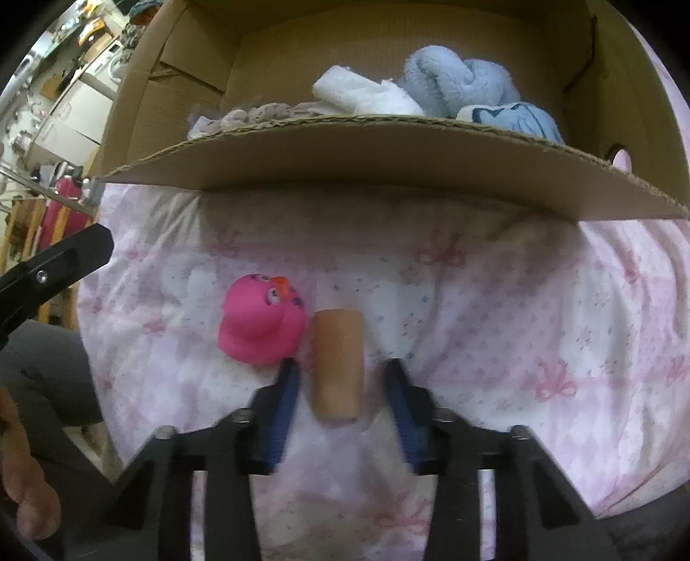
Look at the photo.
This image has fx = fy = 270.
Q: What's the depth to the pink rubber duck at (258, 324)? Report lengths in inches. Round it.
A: 4 in
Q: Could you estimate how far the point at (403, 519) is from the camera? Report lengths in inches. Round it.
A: 3 in
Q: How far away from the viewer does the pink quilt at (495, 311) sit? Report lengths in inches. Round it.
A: 4 in
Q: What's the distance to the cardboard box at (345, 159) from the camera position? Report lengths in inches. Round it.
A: 4 in
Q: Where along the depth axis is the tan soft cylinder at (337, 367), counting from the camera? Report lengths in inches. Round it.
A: 5 in
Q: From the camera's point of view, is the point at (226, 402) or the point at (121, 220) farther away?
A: the point at (121, 220)
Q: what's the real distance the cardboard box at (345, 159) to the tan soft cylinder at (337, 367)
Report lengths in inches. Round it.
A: 3 in
